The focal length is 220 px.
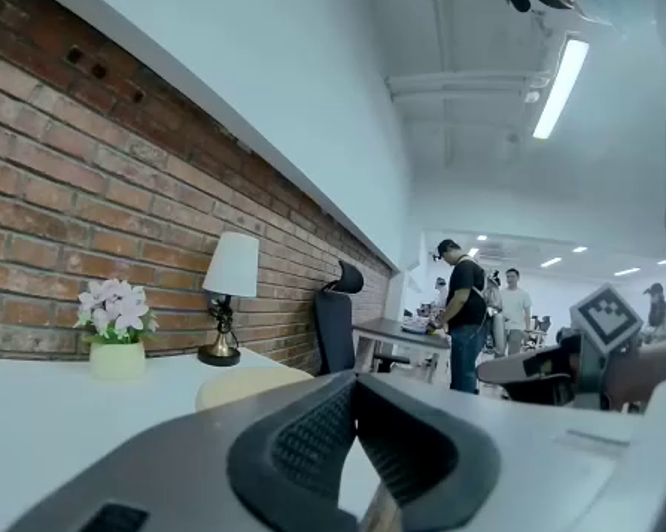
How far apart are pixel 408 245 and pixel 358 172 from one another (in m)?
1.97

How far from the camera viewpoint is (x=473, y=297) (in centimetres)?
200.9

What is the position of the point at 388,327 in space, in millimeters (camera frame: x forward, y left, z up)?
(2123, -536, -602)

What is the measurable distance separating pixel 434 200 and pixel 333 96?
2513mm

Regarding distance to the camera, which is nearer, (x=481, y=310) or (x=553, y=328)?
(x=481, y=310)

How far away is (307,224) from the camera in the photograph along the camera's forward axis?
45.00 inches

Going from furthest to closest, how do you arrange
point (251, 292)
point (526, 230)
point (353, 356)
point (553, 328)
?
point (553, 328), point (526, 230), point (353, 356), point (251, 292)

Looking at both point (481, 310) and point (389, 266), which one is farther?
point (389, 266)

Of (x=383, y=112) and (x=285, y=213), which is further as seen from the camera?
(x=383, y=112)

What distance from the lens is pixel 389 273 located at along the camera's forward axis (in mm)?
2987

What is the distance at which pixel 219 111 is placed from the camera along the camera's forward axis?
1.708 ft

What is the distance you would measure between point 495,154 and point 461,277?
205.2 cm

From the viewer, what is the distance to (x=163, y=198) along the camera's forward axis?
51.5 centimetres

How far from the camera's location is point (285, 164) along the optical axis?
0.78 meters

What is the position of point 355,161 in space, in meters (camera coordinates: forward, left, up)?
(1.251, -0.127, 0.616)

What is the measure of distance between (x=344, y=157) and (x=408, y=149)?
84.32 inches

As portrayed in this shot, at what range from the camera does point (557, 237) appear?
2.13m

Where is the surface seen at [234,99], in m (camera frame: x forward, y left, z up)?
(0.502, 0.270, 0.446)

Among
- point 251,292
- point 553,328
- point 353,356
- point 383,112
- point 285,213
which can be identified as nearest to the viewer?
point 251,292

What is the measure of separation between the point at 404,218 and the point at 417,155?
3.568 ft

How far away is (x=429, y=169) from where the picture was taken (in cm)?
309.2

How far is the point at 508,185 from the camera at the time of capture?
2518mm

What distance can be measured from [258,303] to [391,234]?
5.483 ft
